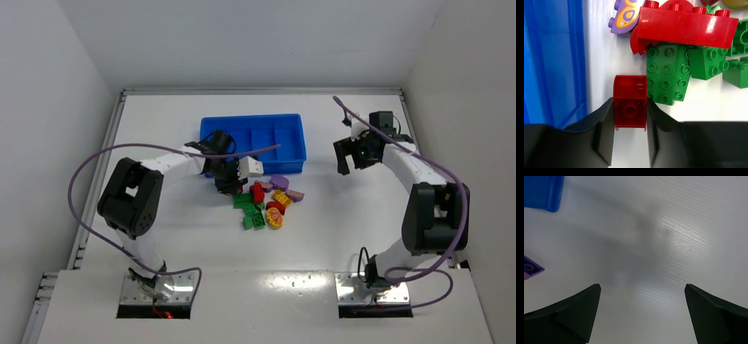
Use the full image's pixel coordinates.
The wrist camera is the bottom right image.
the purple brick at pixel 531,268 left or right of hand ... left
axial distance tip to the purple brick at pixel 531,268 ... 6.0 centimeters
